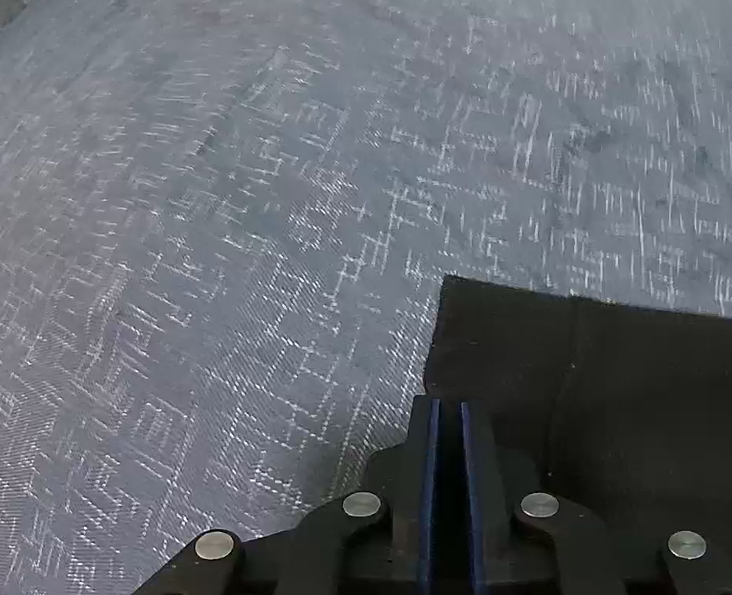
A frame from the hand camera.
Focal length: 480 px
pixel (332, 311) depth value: 17 centimeters.
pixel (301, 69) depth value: 24 centimeters.
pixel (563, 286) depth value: 17 centimeters.
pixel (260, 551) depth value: 7 centimeters.
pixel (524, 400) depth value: 14 centimeters.
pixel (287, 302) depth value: 17 centimeters.
